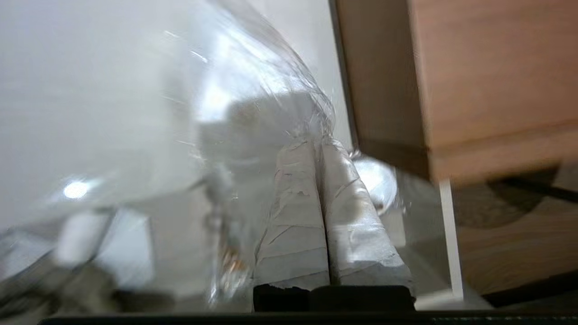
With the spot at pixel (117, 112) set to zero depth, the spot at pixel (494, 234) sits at 681 mm.
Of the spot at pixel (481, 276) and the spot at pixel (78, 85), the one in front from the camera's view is the spot at pixel (78, 85).
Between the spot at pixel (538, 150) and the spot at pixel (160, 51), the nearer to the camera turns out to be the spot at pixel (538, 150).
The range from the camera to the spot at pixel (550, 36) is 151 mm.
